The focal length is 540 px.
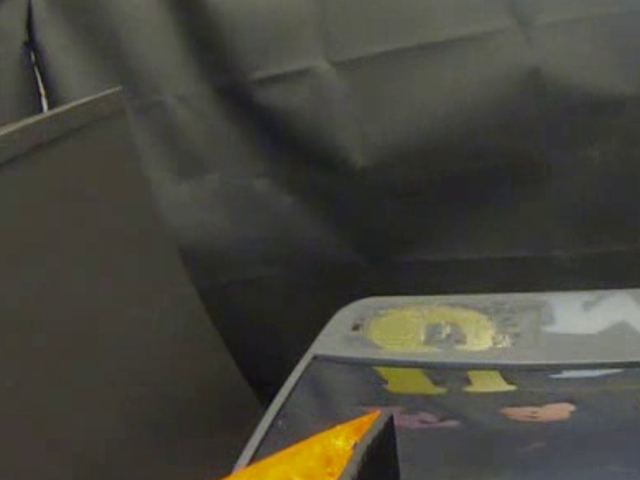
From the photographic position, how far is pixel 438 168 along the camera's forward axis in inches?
30.61

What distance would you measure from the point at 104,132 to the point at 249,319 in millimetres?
746

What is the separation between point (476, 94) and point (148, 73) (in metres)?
0.591

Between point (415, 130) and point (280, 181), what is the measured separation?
25.8 cm

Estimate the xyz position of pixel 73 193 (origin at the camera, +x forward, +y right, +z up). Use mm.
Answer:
(295, -151, 27)

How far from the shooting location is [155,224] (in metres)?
0.356

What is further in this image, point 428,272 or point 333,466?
point 428,272

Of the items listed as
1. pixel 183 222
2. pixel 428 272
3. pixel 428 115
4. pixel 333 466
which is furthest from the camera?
pixel 183 222

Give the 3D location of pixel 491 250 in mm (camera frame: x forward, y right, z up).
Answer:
(789, 258, -20)

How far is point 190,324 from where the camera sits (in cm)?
37.4

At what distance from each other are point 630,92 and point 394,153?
364mm

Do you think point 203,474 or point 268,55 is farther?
point 268,55

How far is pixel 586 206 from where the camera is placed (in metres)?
0.702

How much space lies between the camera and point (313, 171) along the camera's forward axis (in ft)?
2.880

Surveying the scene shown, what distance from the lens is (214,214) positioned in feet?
3.174

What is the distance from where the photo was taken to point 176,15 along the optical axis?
86.6 cm

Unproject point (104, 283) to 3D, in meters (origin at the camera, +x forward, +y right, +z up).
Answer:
(0.314, -0.136, -0.031)

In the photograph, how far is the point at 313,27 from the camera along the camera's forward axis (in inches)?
31.25

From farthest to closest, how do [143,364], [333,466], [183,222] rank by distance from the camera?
[183,222]
[143,364]
[333,466]

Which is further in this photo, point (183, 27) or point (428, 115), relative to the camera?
point (183, 27)

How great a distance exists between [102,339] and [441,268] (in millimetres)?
625

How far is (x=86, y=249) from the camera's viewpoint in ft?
0.994

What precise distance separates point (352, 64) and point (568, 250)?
18.23 inches
